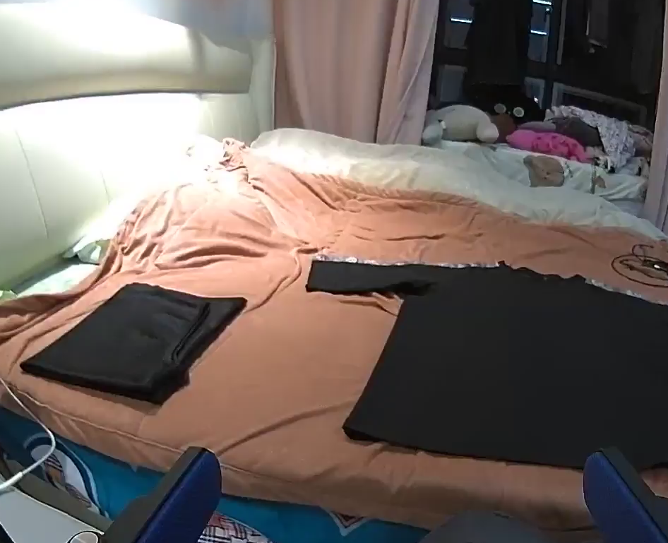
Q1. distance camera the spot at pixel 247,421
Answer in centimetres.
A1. The camera is 42.1cm from the spot at pixel 247,421.

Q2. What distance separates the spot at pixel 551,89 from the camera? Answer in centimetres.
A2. The camera is 226.7cm from the spot at pixel 551,89.

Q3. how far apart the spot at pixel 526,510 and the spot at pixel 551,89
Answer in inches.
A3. That's roughly 103.6in.

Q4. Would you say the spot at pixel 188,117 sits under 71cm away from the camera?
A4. nope

